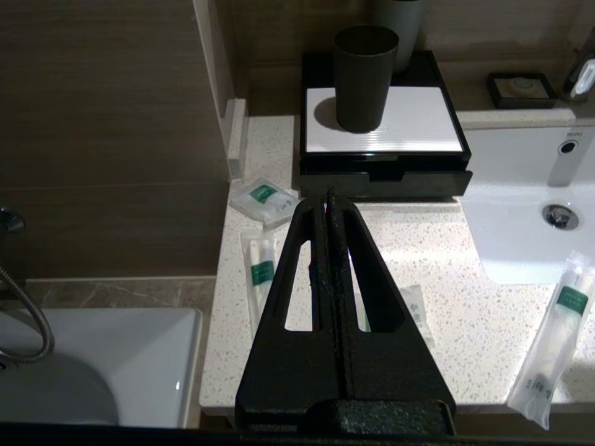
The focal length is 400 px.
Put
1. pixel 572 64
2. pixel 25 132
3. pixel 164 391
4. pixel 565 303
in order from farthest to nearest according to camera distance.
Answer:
pixel 572 64, pixel 164 391, pixel 25 132, pixel 565 303

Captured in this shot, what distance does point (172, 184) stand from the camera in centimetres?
57.8

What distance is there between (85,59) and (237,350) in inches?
13.76

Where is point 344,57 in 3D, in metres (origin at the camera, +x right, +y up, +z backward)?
(0.052, 0.183, -0.446)

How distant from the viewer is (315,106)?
57.1 cm

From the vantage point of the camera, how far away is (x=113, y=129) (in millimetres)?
498

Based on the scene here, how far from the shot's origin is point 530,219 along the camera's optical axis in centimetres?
70.3

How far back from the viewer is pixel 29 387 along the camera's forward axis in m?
0.718

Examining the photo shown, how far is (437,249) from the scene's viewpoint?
0.489 m

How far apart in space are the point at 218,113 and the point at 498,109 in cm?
46.7

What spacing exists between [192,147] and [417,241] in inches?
12.21

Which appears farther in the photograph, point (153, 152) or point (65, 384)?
point (65, 384)

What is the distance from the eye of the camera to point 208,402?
1.256 feet

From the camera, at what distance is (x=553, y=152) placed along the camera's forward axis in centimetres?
68.9

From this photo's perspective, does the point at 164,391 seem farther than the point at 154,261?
No

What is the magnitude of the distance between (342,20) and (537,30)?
32.3 centimetres

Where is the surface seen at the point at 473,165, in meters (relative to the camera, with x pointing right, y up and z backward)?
(0.304, 0.100, -0.700)

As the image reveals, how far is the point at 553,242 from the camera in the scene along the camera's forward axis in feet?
2.193

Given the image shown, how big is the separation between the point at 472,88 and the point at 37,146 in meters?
0.686

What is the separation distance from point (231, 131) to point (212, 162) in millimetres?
59

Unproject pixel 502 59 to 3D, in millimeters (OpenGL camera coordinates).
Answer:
(355, 282, -698)

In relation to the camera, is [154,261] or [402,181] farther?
[154,261]

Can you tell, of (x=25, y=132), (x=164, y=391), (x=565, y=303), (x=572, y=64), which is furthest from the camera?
(x=572, y=64)
